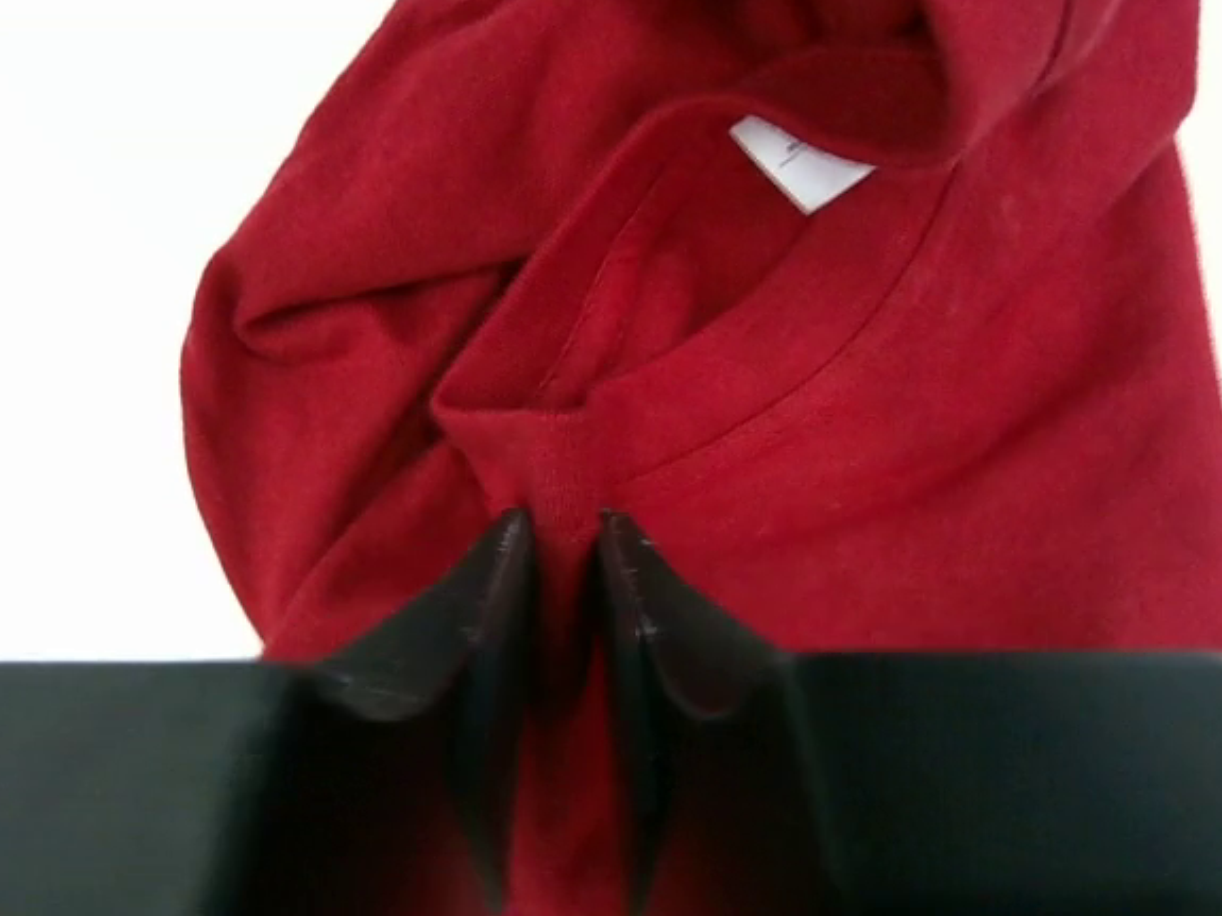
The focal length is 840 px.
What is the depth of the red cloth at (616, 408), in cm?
15.7
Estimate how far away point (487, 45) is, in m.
0.147
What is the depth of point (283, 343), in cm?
15.3
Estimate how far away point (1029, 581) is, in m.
0.153
